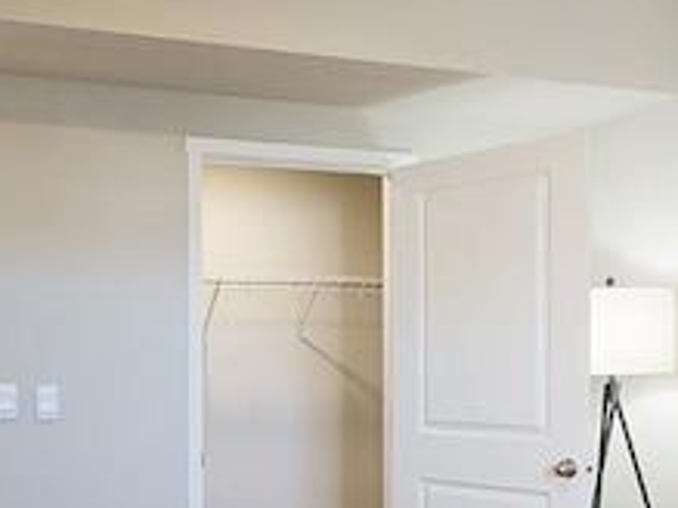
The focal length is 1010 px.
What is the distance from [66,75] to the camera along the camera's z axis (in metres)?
3.30

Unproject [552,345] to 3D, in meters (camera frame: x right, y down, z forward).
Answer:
(0.68, 0.30, 3.36)

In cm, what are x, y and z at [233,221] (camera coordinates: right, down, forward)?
(-50, -14, 466)

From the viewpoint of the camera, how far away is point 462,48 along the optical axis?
132 inches

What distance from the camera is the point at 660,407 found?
3.72 m

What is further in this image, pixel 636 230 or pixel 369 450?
pixel 369 450

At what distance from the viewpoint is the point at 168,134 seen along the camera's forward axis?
3.49 metres

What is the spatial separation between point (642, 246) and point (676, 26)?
30.0 inches

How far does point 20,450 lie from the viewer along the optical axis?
3174mm

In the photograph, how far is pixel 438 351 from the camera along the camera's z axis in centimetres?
368

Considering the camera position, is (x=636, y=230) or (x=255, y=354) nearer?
(x=636, y=230)

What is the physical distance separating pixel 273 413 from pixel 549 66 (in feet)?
6.56

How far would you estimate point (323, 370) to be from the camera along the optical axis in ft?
15.6

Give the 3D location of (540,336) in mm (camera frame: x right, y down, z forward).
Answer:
(646, 278, 3399)

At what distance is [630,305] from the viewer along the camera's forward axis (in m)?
3.50

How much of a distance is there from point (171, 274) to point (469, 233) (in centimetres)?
104

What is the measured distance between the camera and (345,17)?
10.5ft

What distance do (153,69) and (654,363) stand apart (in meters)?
1.91

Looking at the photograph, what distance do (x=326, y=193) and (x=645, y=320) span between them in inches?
71.1

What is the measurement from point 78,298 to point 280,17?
3.65ft
